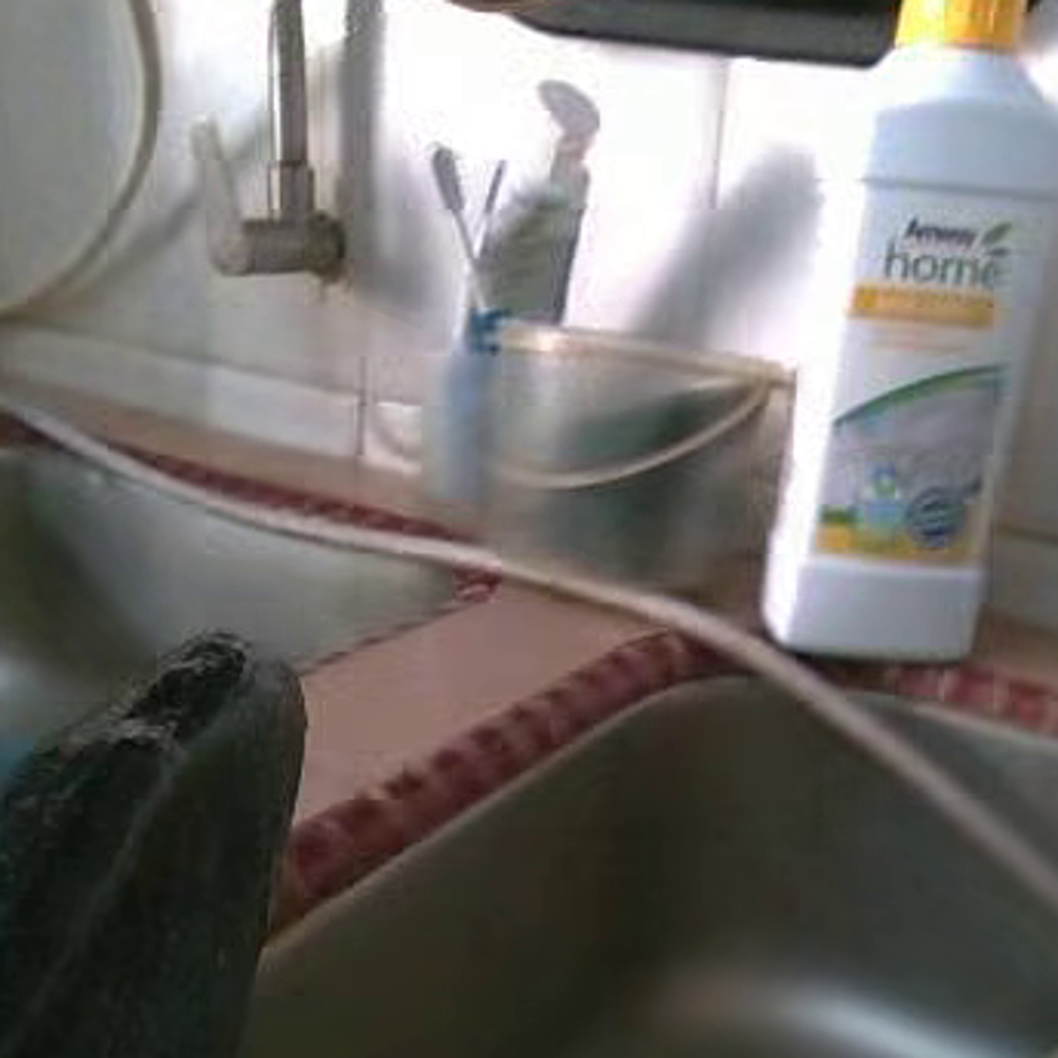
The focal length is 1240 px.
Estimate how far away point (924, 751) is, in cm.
44.7
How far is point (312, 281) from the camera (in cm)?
65.3
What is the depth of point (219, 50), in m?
0.641
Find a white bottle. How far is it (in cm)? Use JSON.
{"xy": [921, 312], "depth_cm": 40.3}
